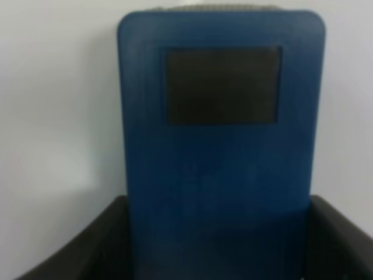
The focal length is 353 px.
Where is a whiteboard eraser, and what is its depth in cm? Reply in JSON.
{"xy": [221, 151], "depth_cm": 9.7}
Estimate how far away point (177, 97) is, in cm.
9.4
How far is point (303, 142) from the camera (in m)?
0.097
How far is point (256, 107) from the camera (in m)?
0.094
